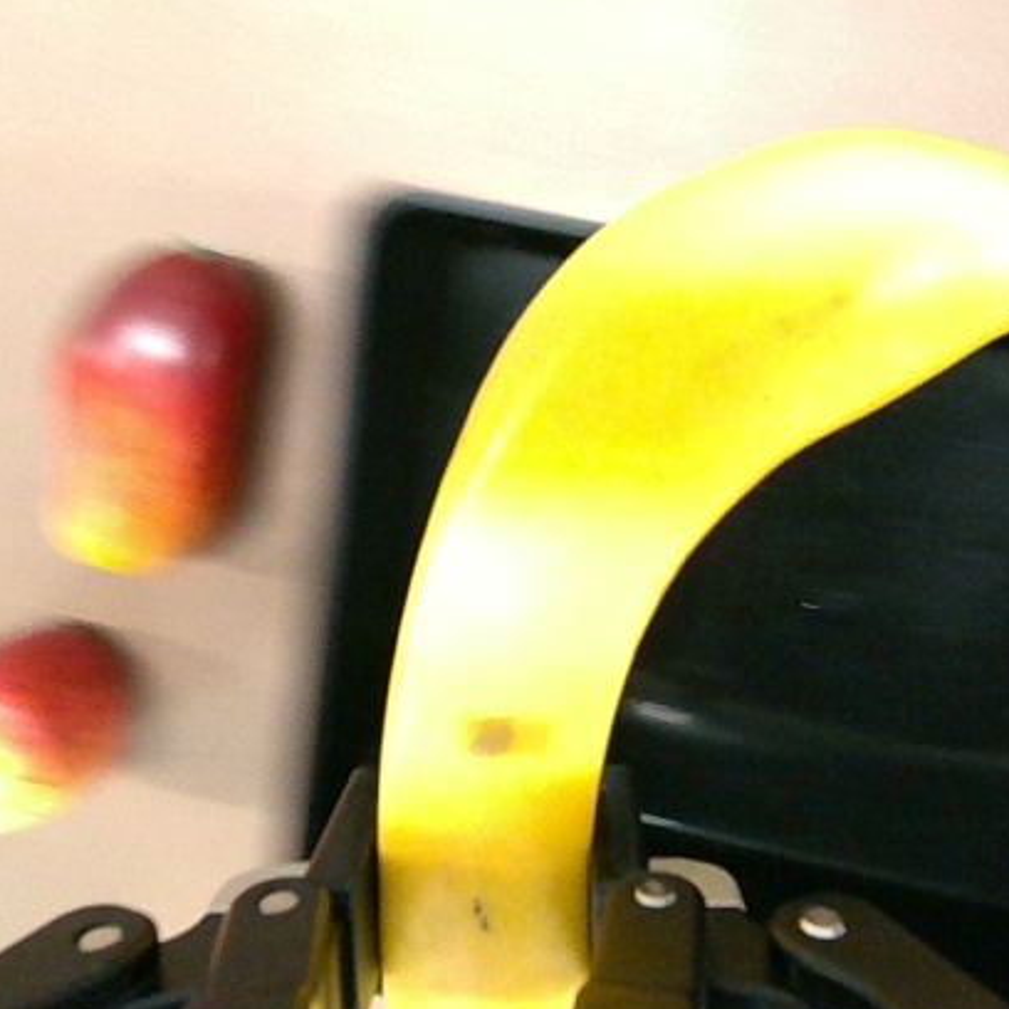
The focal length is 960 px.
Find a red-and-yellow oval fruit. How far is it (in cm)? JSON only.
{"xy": [159, 362], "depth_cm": 29.3}
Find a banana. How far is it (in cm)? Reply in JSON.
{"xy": [812, 275], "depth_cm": 10.8}
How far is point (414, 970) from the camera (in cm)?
13.1
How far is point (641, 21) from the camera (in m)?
0.295
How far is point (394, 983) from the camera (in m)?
0.131
